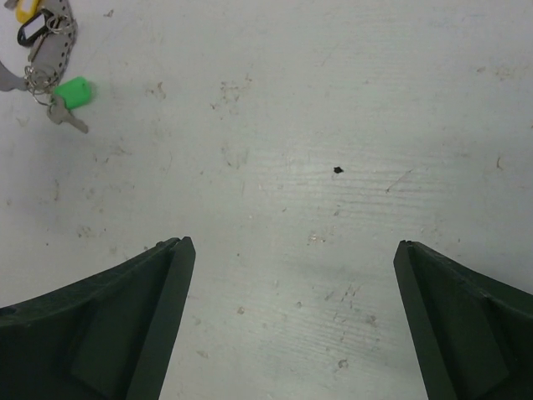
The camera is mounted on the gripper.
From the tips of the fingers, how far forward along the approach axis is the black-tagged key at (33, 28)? 26.8 centimeters
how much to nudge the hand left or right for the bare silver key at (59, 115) left 21.6 centimeters
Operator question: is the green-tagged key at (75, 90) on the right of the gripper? no
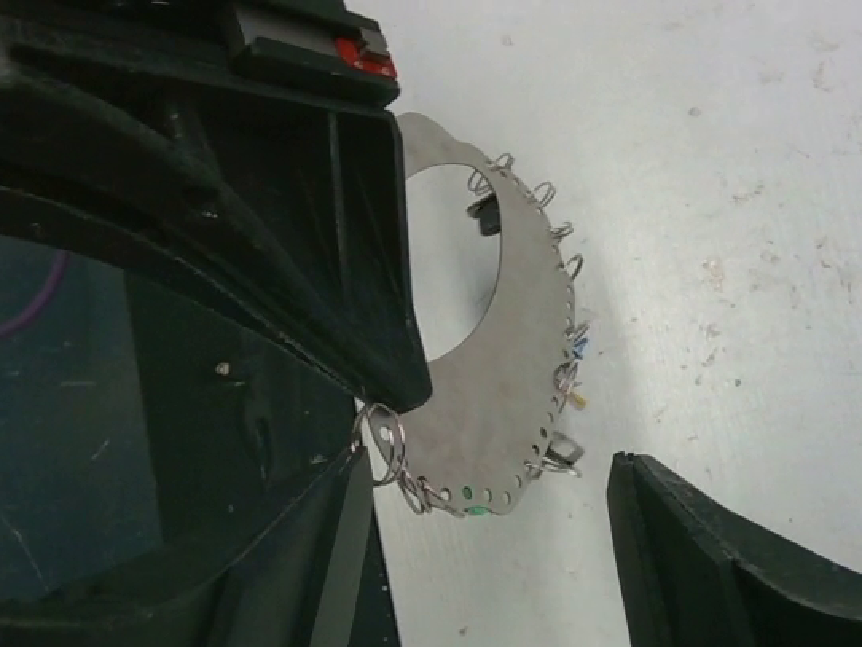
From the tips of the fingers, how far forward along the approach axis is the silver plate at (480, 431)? 5.0 centimeters
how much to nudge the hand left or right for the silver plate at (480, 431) left 0.4 centimeters
